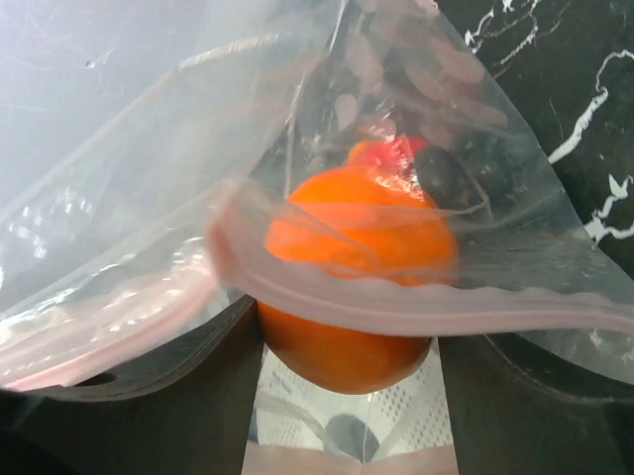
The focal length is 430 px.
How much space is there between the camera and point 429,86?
278 millimetres

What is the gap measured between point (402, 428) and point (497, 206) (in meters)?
0.14

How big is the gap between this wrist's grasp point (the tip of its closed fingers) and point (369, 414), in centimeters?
13.8

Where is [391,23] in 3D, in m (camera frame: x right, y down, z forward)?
(0.054, -0.153, 0.302)

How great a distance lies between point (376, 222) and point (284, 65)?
33.5cm

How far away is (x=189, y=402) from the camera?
8.1 centimetres

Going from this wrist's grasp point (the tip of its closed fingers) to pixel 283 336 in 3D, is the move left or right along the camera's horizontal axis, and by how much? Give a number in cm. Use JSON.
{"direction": "left", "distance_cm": 2.2}

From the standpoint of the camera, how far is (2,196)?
0.47 m

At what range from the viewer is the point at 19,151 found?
45.2 centimetres

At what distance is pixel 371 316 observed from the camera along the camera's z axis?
10.6cm

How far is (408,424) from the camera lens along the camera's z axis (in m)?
0.23

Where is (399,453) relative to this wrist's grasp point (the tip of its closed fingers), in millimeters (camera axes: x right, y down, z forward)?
(35, 102, 90)

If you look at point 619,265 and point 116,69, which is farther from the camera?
point 116,69

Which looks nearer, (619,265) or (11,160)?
(619,265)

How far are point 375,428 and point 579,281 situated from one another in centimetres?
14.3

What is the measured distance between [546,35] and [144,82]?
15.61 inches

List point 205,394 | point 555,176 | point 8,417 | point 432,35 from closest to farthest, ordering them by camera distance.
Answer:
point 8,417 < point 205,394 < point 555,176 < point 432,35

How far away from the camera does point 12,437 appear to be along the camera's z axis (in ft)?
0.15

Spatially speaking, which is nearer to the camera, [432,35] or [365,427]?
[365,427]

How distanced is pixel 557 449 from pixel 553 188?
0.21m

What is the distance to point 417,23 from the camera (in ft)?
0.97

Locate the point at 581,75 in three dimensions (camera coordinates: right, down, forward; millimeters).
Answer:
(146, -90, 224)

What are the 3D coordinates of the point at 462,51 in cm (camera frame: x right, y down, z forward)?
(9.6, -12.2, 27.5)

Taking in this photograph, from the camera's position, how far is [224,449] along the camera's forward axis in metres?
0.10

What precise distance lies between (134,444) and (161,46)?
47.6cm

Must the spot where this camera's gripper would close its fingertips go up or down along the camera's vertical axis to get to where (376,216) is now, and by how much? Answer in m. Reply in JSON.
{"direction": "up", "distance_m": 0.026}

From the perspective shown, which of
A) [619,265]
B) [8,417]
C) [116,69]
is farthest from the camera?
[116,69]
